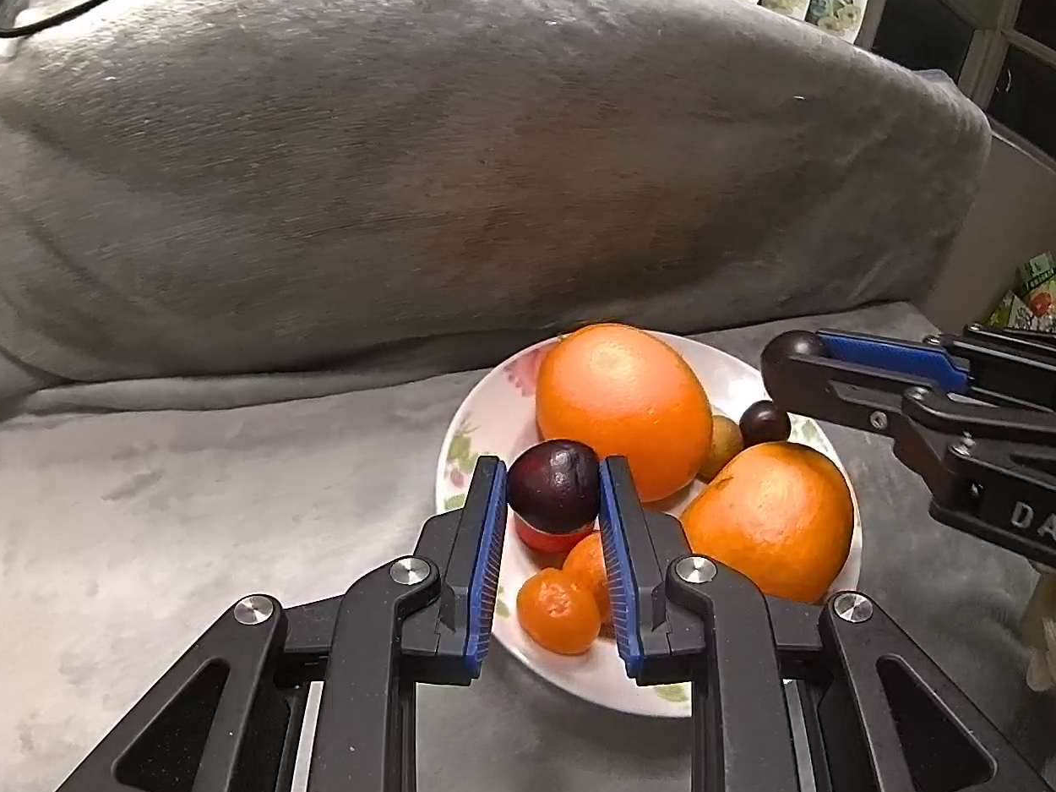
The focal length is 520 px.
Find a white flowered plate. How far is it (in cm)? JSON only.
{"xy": [470, 427], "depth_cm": 20.3}
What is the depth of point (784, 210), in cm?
27.8
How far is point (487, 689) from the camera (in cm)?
15.1
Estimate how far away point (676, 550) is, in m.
0.087
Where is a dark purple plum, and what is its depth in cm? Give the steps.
Position in the image: (553, 484)
Endpoints: (553, 440), (553, 535)
Size in the image = 535 - 440 = 95 px
Real size ≈ 2.2 cm
Depth = focal length × real size / size in the image = 520 × 2.2 / 95 = 12.0 cm
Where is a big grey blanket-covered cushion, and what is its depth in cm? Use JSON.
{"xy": [393, 139], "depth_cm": 16.8}
